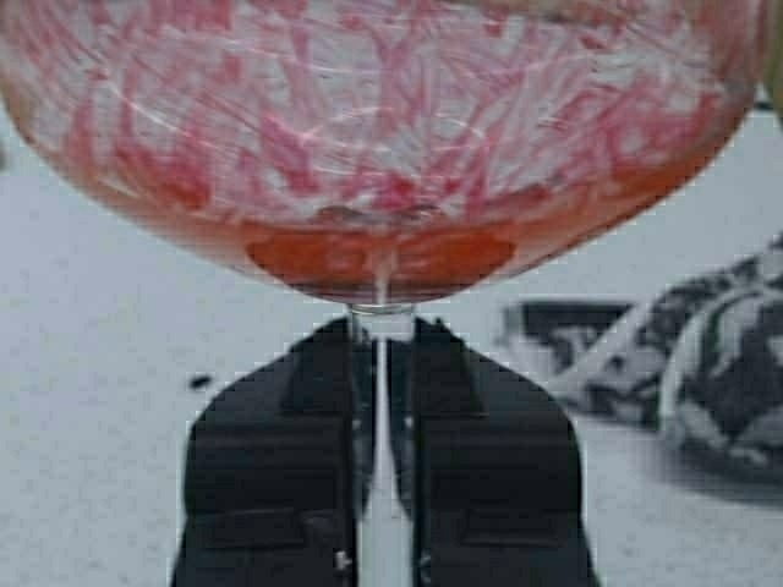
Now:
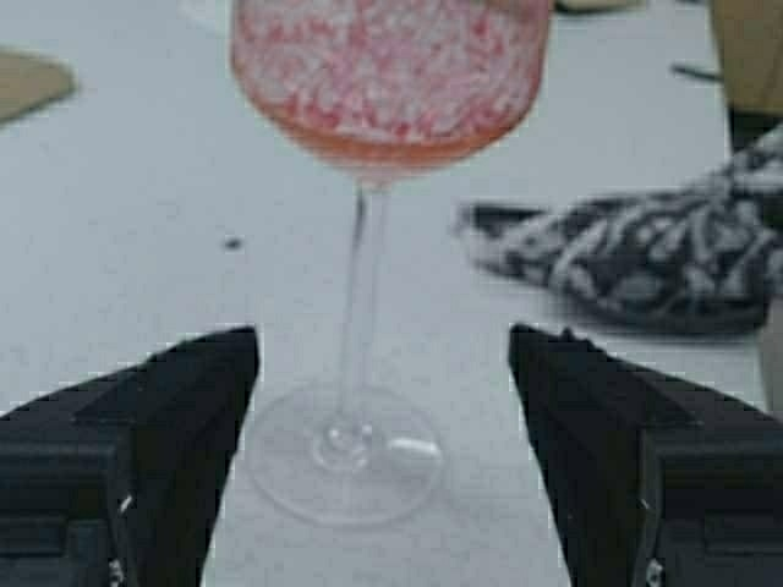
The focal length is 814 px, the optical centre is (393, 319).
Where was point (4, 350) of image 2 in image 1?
out of view
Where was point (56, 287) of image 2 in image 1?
out of view
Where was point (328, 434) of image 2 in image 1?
out of view
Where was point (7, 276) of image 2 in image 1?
out of view
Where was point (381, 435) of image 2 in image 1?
out of view
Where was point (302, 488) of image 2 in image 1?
out of view
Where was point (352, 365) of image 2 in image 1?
out of view
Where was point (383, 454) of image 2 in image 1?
out of view
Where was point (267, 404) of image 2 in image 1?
out of view
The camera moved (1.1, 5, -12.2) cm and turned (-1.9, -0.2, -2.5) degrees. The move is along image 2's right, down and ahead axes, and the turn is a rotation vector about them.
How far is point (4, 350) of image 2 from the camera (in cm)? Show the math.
Match in image 1: out of view, so can't triangulate
Depth ~ 29.9 cm
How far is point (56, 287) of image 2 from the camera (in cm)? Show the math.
Match in image 1: out of view, so can't triangulate
Depth ~ 33.5 cm
